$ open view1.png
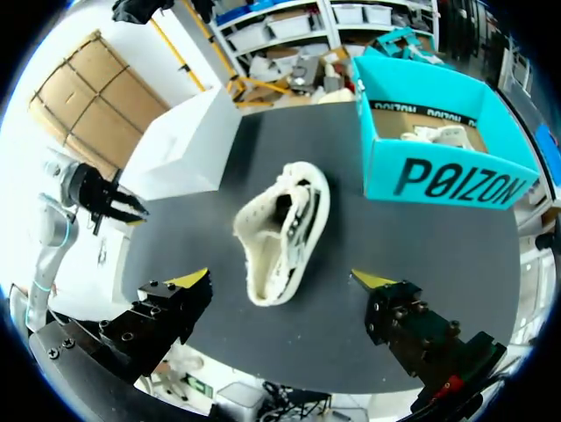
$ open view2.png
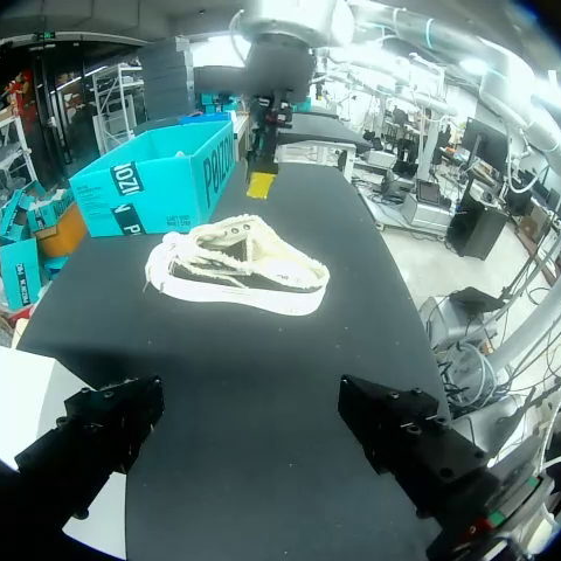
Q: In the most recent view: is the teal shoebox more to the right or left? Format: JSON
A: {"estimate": "left"}
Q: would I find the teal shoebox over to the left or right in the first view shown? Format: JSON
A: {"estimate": "right"}
